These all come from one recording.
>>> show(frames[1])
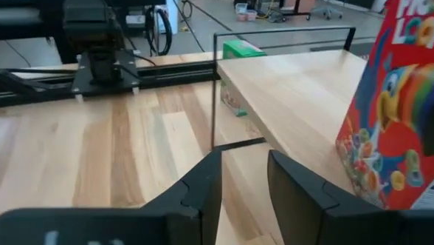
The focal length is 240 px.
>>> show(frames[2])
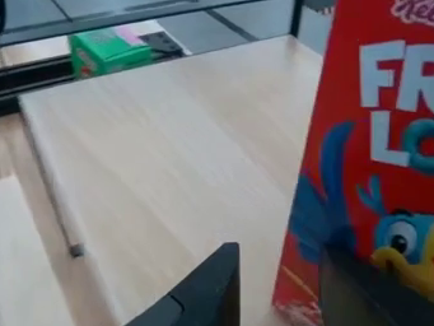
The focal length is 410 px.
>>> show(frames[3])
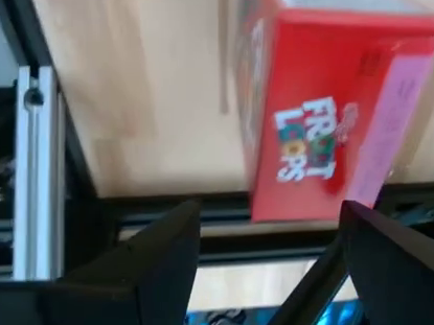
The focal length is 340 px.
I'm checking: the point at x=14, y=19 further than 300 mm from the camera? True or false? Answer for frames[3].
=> false
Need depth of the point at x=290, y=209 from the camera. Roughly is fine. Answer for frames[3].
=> ~117 mm
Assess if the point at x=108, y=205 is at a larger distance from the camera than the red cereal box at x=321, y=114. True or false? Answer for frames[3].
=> true
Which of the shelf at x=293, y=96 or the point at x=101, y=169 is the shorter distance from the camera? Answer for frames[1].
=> the shelf at x=293, y=96
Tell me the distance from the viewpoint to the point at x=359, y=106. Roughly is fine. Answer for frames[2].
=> ~89 mm
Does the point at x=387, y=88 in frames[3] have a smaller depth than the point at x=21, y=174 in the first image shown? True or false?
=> true
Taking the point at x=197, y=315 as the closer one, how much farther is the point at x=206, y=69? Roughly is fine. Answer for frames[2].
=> ~208 mm
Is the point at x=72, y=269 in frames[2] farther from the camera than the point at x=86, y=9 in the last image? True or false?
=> true
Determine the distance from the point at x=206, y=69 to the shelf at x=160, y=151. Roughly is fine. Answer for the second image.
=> ~86 mm
